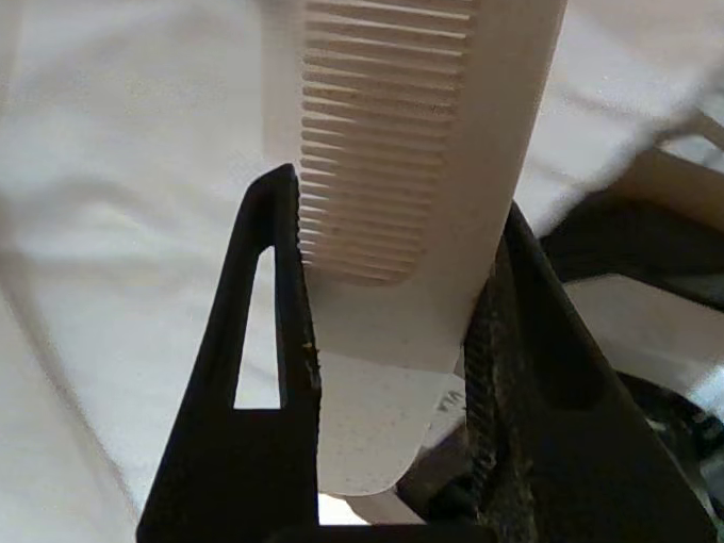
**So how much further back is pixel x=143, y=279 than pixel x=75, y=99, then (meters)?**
approx. 0.037 m

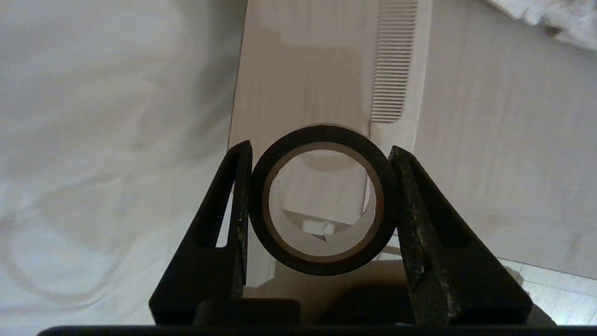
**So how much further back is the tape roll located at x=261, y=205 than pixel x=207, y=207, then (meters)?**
approx. 0.021 m

